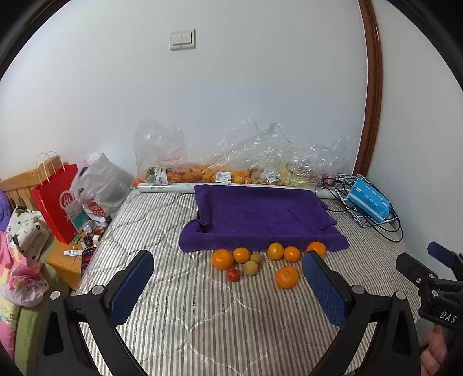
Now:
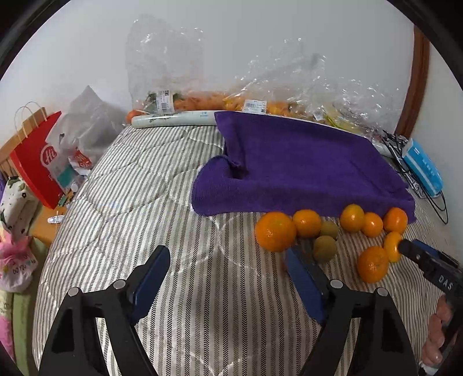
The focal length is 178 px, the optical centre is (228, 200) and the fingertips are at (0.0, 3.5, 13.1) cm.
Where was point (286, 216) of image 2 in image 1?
[227, 251]
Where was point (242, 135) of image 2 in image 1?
[211, 202]
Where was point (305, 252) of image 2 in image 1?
[241, 270]
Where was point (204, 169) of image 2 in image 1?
[185, 226]
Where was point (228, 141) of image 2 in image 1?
[201, 207]
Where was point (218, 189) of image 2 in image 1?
[192, 238]
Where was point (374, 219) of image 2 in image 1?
[293, 251]
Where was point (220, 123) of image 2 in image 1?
[197, 195]
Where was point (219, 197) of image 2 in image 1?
[193, 242]
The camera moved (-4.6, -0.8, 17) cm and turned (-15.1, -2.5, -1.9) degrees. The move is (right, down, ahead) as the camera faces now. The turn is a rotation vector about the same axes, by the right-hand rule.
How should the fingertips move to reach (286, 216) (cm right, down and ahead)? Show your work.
Same point in image 1: (227, 251)
Lens distortion: small
Without the rotation = (227, 251) rotated by (15.1, 2.5, 1.9) degrees = (234, 203)
Parallax in x = 234 − 286 = -52 px
Pixels from centre = 234 − 228 = 6 px
Depth = (focal length × move right − pixels from centre × move ahead) ÷ parallax = (178 × (-4.6) − 6 × 17) ÷ (-52) = (-818.8 − 102) ÷ (-52) = -920.8 ÷ (-52) = 17.7 cm
Right of the camera ≈ 6.0 cm
Down from the camera ≈ 1.6 cm
Offset = (right, down, depth) − fingertips = (6.0, 1.6, 17.7) − (0.0, 3.5, 13.1) = (6.0, -1.9, 4.6) cm
Would the fingertips close on that exact spot? no
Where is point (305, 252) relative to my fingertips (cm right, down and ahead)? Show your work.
Same point in image 1: (241, 270)
Lens distortion: too large to triangulate
Depth by eye ≈ 17.3 cm
Right of the camera ≈ 8.3 cm
Down from the camera ≈ 5.5 cm
Offset = (right, down, depth) − fingertips = (8.3, 5.5, 17.3) − (0.0, 3.5, 13.1) = (8.3, 2.0, 4.2) cm
Would the fingertips close on that exact spot? no
